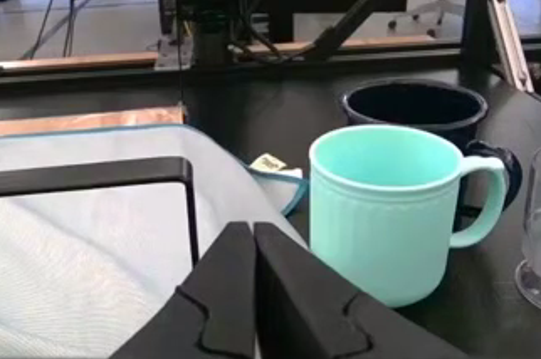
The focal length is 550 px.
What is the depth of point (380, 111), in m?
0.428
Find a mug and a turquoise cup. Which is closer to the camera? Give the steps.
Mug: at (439, 108), depth ≈ 41.6 cm
Turquoise cup: at (387, 168), depth ≈ 34.6 cm
Comparison: 34.6 < 41.6
Answer: turquoise cup
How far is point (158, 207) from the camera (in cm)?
37.7
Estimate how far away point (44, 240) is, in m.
0.350
